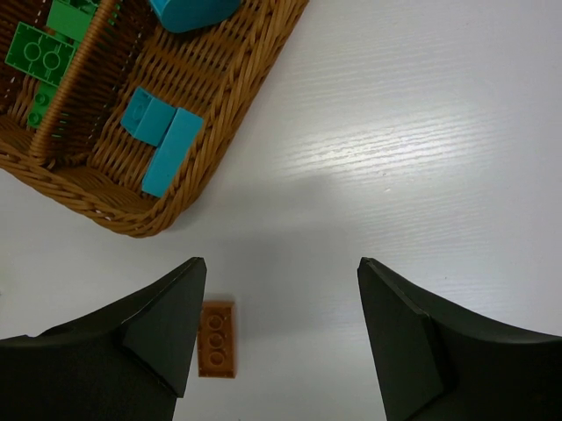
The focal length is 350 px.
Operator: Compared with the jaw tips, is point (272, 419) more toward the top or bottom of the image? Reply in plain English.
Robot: Point (272, 419) is closer to the bottom edge than the jaw tips.
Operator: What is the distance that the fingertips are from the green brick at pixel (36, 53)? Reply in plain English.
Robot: 24.6 cm from the fingertips.
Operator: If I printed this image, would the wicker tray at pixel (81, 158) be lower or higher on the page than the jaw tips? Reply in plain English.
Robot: In the image, the wicker tray at pixel (81, 158) appears higher than the jaw tips.
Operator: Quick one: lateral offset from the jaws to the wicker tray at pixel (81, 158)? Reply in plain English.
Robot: It's 15.9 cm to the left.
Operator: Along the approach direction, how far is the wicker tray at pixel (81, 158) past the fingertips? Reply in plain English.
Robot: Approx. 13.2 cm.
